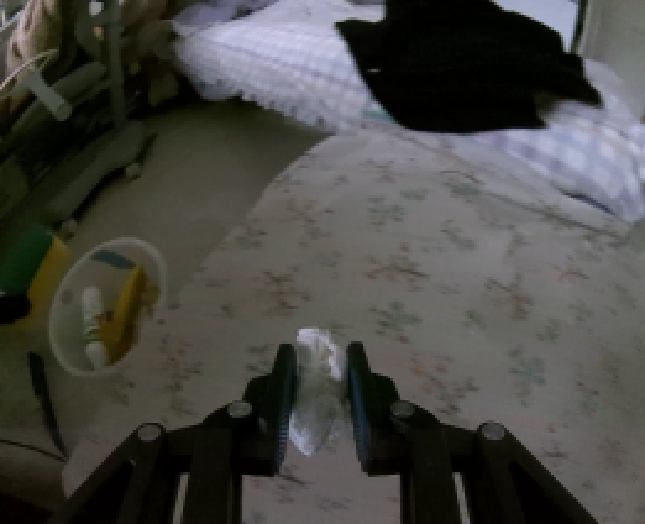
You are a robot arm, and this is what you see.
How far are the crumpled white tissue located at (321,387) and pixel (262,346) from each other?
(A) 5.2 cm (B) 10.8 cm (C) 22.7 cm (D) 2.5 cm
(B)

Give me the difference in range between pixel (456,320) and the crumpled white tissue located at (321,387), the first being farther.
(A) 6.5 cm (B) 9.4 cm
(B)

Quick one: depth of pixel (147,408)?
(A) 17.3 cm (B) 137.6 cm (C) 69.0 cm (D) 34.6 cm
(A)

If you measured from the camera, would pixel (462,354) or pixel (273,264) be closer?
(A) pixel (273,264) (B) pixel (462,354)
(B)

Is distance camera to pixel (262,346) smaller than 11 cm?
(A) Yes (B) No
(B)

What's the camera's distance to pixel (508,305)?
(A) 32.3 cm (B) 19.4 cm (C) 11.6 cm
(B)

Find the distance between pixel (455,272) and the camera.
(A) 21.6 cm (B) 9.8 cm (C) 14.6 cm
(A)

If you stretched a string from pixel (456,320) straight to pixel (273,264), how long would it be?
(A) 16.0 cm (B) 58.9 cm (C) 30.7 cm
(A)

